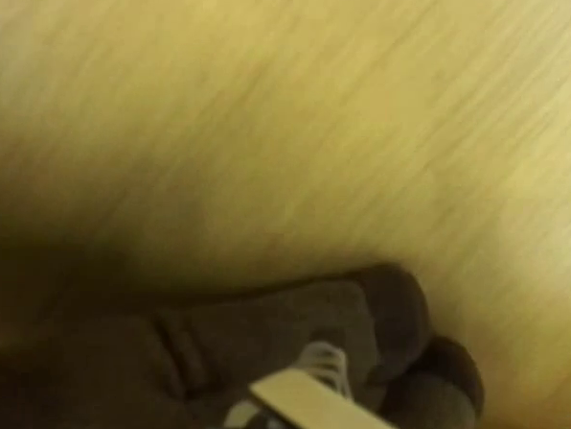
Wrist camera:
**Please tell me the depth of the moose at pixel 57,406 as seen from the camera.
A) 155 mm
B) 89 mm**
A

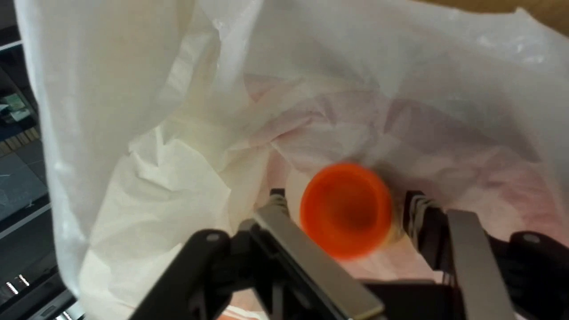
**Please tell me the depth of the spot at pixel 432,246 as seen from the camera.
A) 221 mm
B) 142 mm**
B

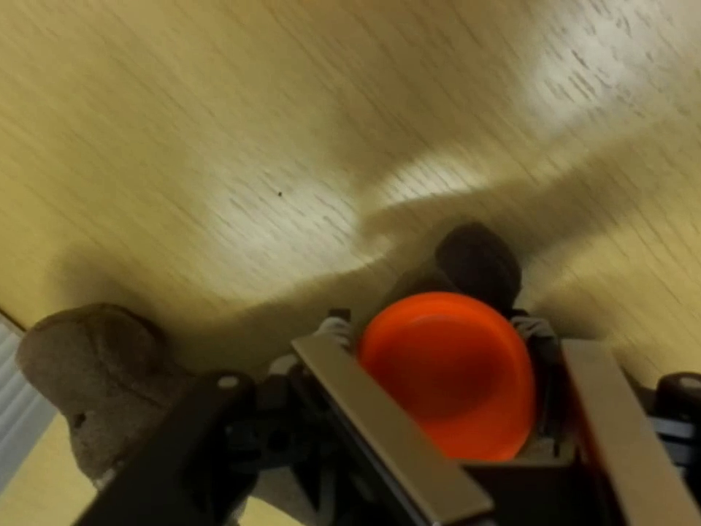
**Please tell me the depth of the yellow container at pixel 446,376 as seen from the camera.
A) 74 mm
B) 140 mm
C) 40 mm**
B

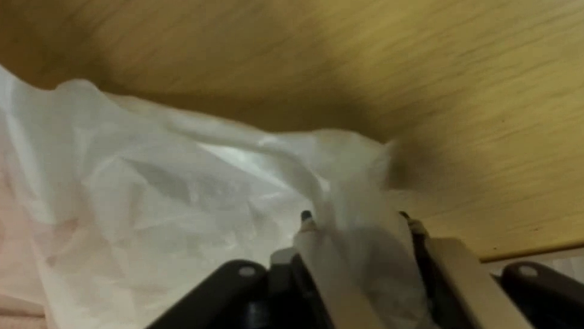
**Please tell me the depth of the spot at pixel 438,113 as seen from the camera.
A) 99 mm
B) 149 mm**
B

